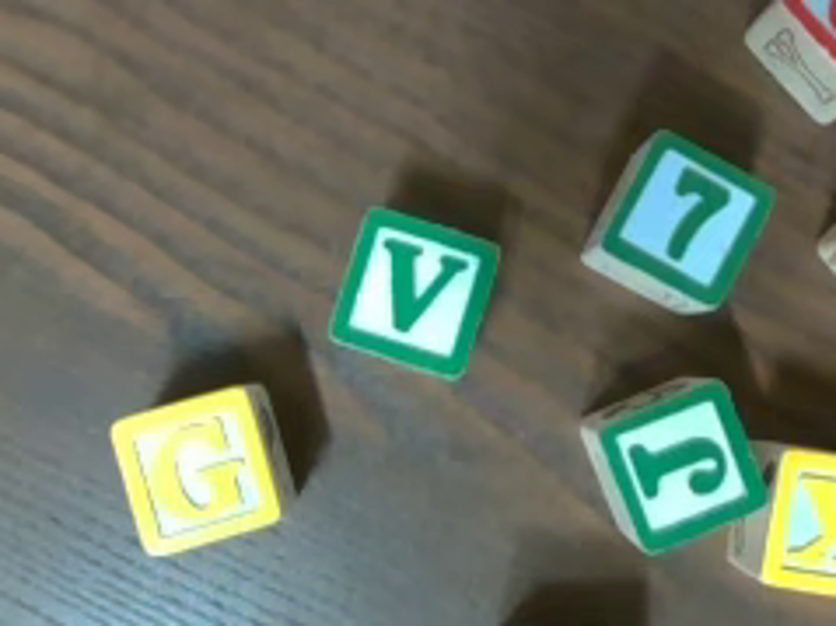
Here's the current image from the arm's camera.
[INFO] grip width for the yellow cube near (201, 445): 3.4 cm
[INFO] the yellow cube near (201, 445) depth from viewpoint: 24.1 cm
